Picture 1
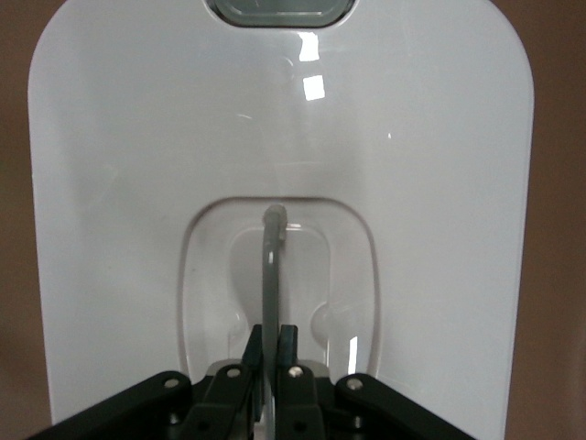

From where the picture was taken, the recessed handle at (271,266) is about 15.3 centimetres away.
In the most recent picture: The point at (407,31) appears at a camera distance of 14.7 centimetres.
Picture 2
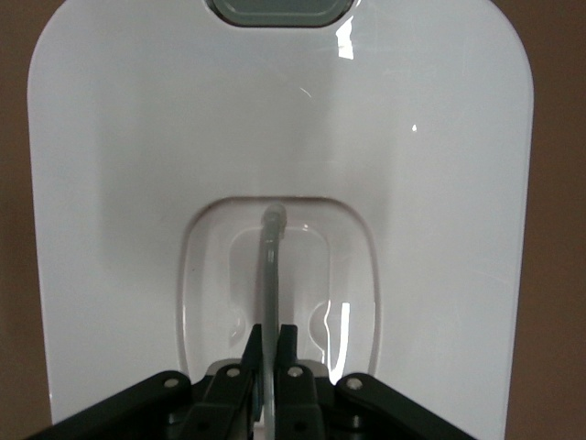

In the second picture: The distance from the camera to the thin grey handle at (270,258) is 15.7 centimetres.
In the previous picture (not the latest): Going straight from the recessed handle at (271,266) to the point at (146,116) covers 8.6 centimetres.
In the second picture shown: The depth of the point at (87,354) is 17.5 centimetres.
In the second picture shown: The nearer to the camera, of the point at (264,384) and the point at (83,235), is the point at (264,384).
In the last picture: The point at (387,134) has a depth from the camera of 15.4 centimetres.
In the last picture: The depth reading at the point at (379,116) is 15.3 centimetres.
